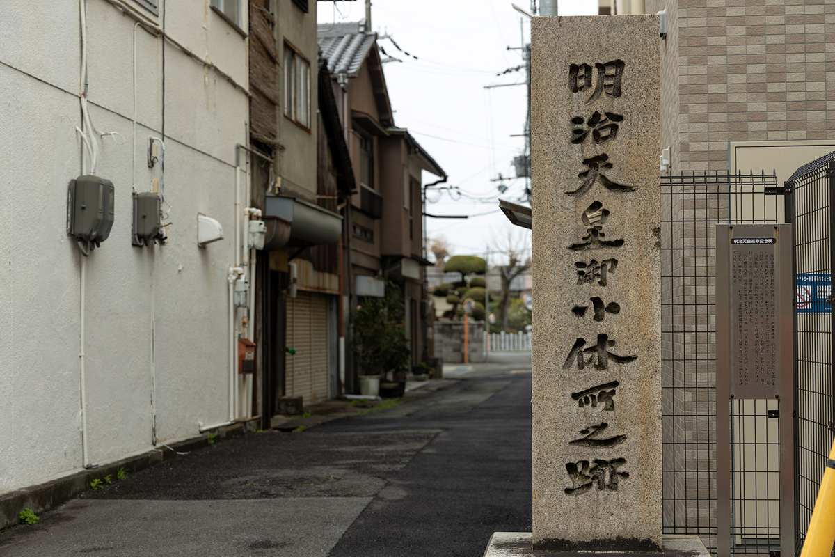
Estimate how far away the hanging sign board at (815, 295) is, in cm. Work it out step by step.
Edges: (813, 272), (813, 313)
True span ≈ 27.4 cm
Span in pixels = 313 - 272 = 41 px
Focal length ≈ 870 px
Distance = focal length · true span / span in pixels = 870 · 27.4 / 41 = 581.4 cm
